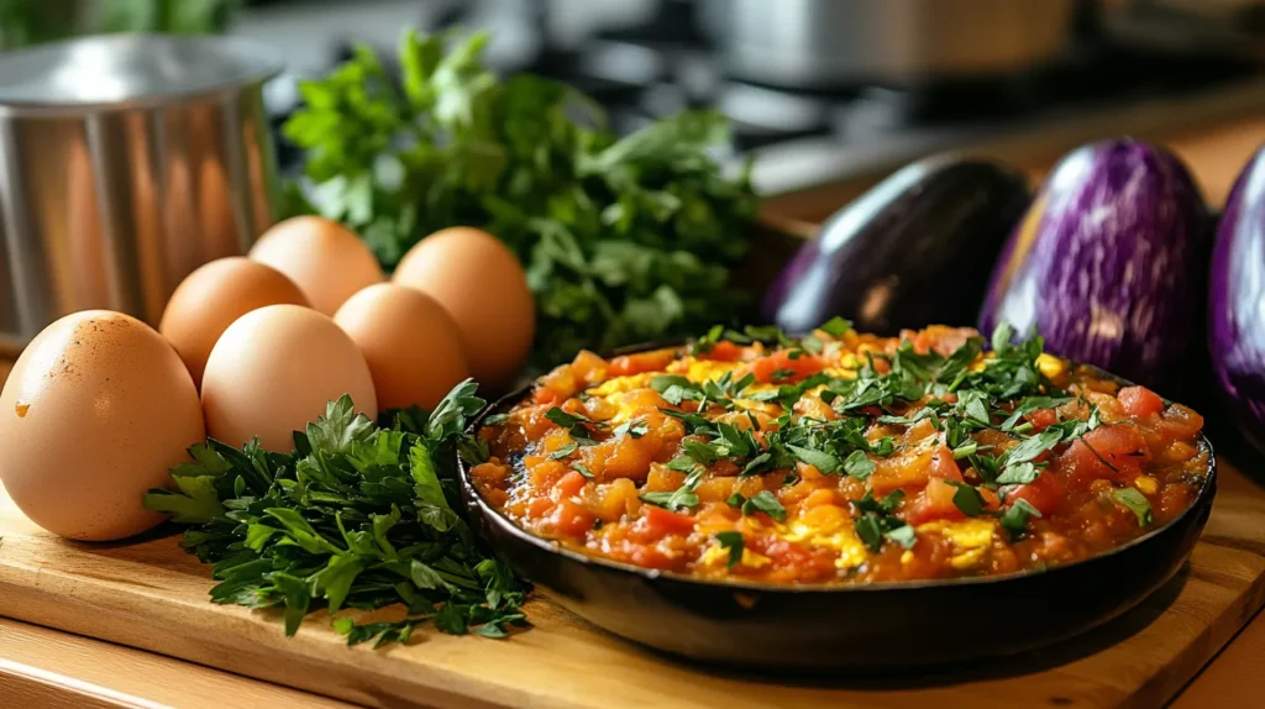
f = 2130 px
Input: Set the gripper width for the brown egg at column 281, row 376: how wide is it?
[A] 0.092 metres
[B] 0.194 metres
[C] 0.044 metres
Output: [C] 0.044 metres
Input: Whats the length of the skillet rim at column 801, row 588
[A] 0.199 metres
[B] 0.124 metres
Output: [A] 0.199 metres
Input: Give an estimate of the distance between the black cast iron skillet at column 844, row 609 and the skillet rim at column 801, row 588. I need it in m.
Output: 0.012 metres
